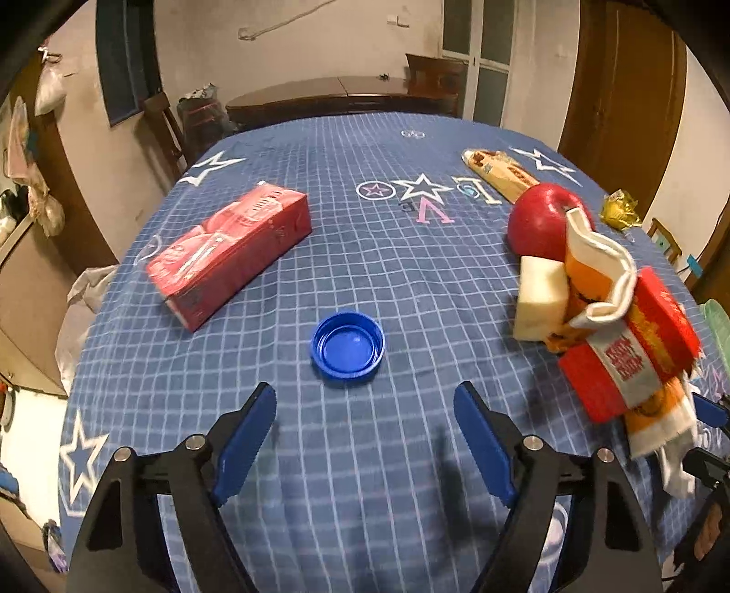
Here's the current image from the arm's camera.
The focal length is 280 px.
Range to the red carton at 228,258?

Roughly 6.6 inches from the viewpoint.

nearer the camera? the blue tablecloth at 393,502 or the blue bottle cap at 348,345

Looks like the blue tablecloth.

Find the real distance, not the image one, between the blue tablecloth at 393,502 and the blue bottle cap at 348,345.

The distance is about 3.6 inches.

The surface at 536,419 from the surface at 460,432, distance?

That's roughly 2.0 inches.

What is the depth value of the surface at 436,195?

Estimated at 10.6 inches.

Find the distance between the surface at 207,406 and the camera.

Around 5.3 inches.

